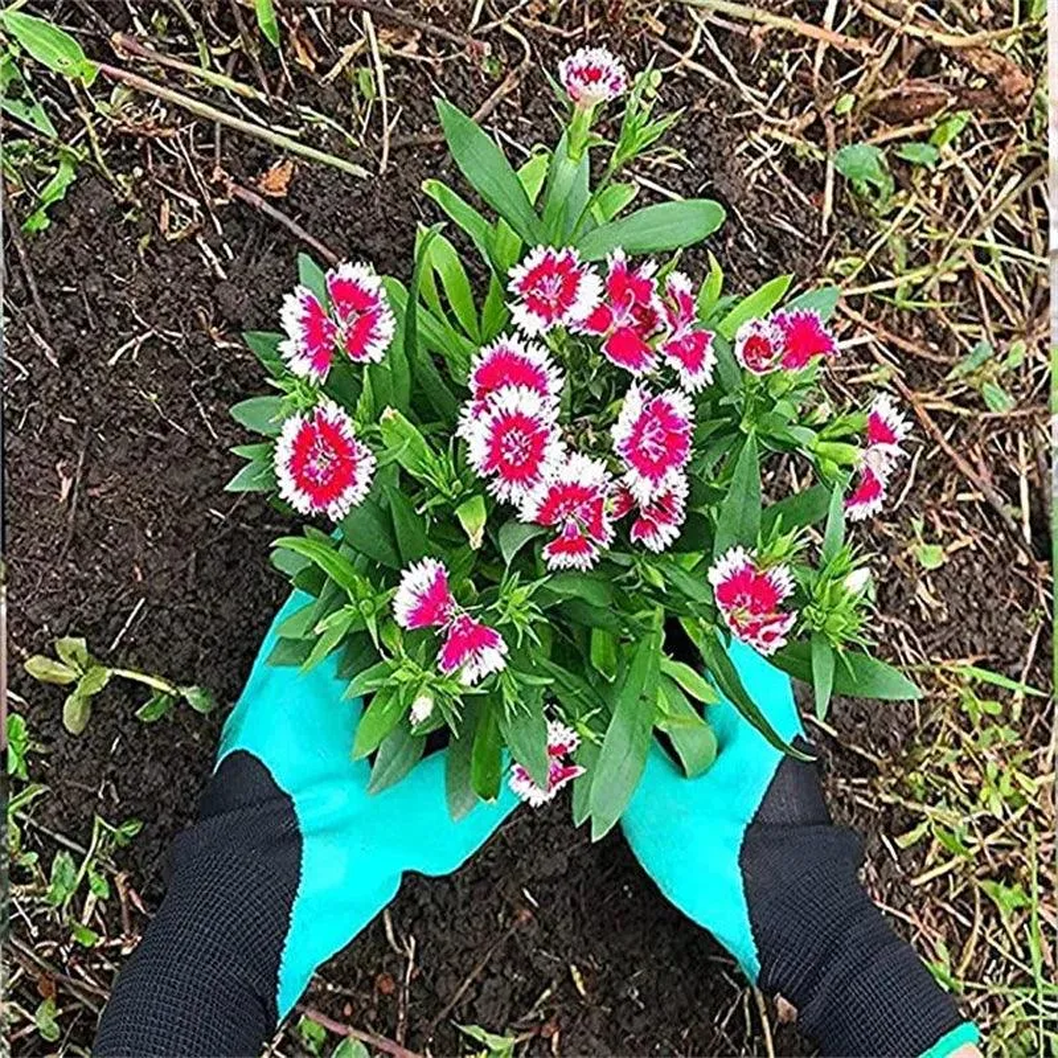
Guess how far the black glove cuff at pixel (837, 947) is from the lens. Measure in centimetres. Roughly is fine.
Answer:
111 cm
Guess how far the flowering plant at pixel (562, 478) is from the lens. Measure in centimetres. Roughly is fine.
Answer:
85 cm
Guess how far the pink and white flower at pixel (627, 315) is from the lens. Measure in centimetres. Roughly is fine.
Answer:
87 cm
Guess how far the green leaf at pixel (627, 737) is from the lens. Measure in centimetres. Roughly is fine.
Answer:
92 cm
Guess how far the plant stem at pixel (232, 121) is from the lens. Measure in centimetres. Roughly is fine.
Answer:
116 cm
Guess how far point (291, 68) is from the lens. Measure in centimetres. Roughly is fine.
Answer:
117 cm
